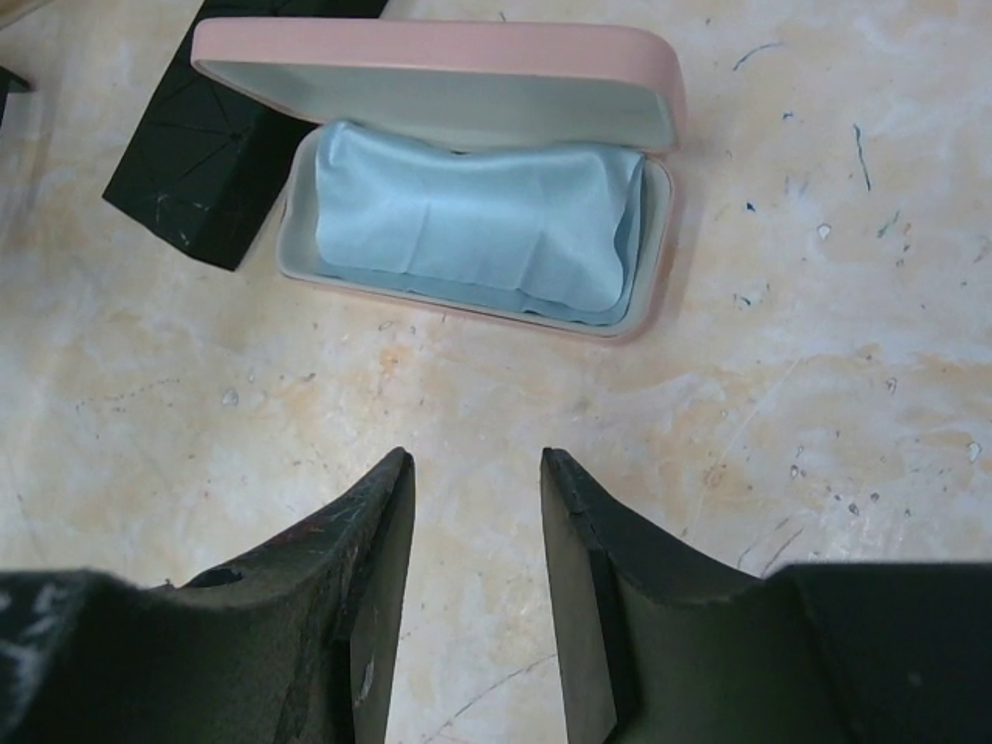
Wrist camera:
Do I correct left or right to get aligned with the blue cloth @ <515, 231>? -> right
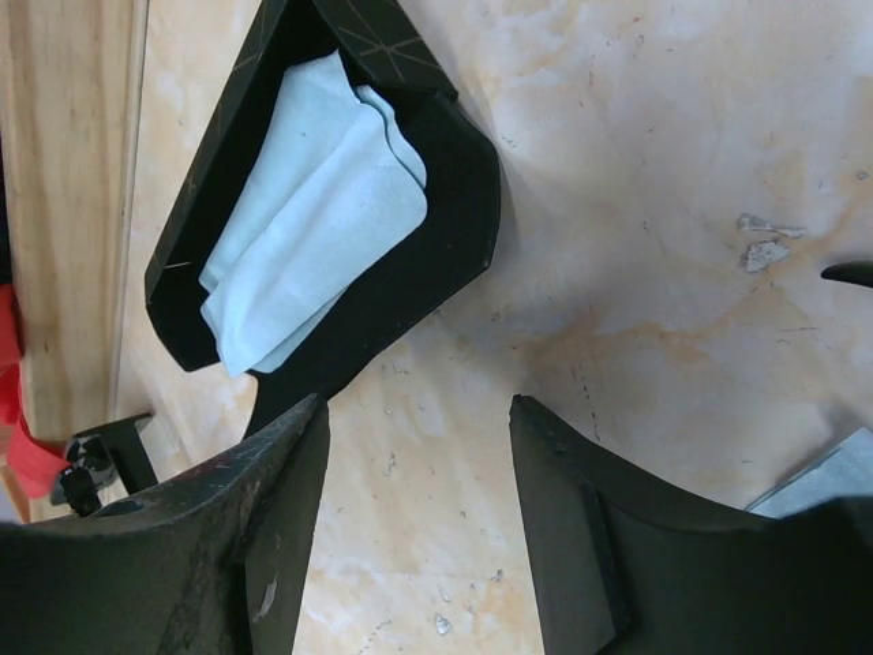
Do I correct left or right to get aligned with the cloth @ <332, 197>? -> left
